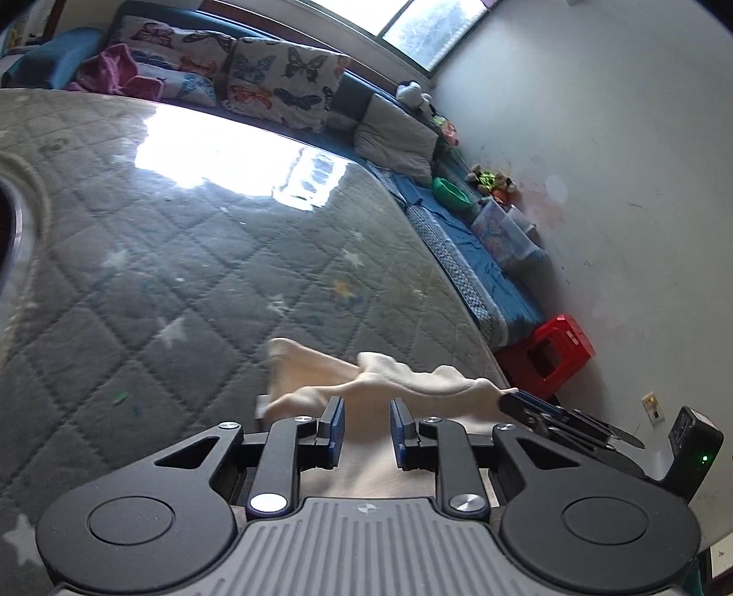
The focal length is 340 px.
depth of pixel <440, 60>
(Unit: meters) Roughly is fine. 2.37 m.
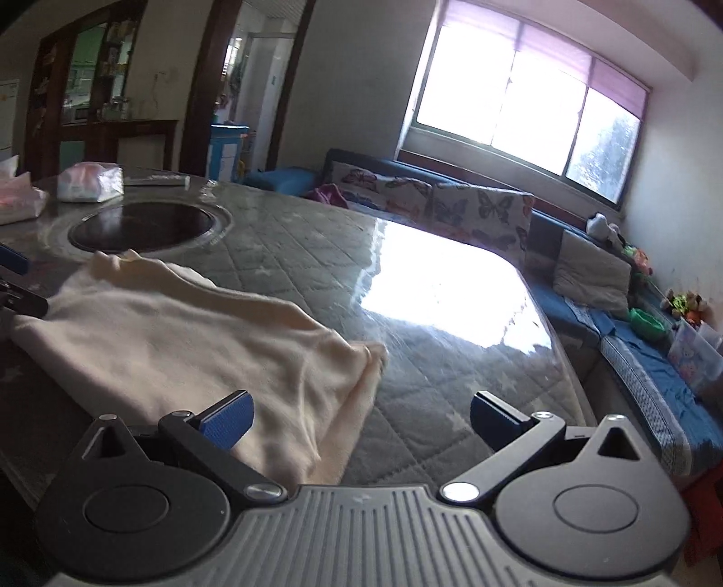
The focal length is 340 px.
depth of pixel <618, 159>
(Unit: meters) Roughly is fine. 2.16 m.
